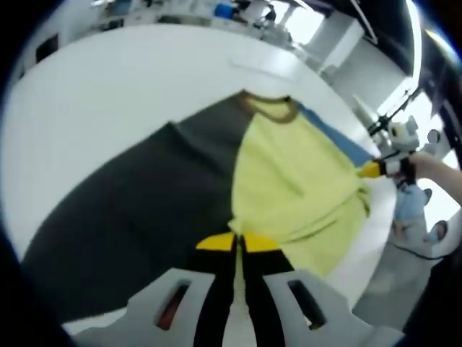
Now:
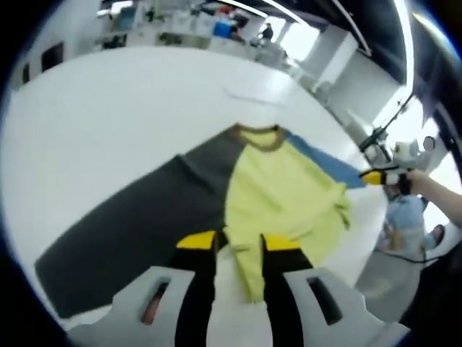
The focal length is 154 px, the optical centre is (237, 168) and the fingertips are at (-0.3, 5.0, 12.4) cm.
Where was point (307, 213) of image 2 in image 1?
[329, 197]
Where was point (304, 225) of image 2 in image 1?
[326, 212]
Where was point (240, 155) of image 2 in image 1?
[250, 125]
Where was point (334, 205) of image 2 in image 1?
[356, 189]
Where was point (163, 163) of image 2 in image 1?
[153, 132]
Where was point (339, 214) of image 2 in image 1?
[360, 199]
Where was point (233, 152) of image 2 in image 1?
[241, 121]
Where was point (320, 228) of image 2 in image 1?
[342, 215]
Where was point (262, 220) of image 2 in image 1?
[279, 206]
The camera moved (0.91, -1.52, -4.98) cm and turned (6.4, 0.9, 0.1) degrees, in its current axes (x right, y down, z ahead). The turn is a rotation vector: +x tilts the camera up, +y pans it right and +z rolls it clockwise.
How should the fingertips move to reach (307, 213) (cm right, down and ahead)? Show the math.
Match in image 1: (329, 197)
Lens distortion: too large to triangulate
Depth by eye ≈ 24.3 cm
Right of the camera ≈ 12.5 cm
Down from the camera ≈ 7.9 cm
Offset = (right, down, depth) - fingertips = (12.5, 7.9, 24.3) - (-0.3, 5.0, 12.4) = (12.8, 2.9, 11.9) cm
Between the fingers? no
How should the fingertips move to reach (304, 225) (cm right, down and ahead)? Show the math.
Match in image 1: (326, 212)
Lens distortion: too large to triangulate
Depth by eye ≈ 22.3 cm
Right of the camera ≈ 11.0 cm
Down from the camera ≈ 9.3 cm
Offset = (right, down, depth) - fingertips = (11.0, 9.3, 22.3) - (-0.3, 5.0, 12.4) = (11.3, 4.3, 9.9) cm
Between the fingers? no
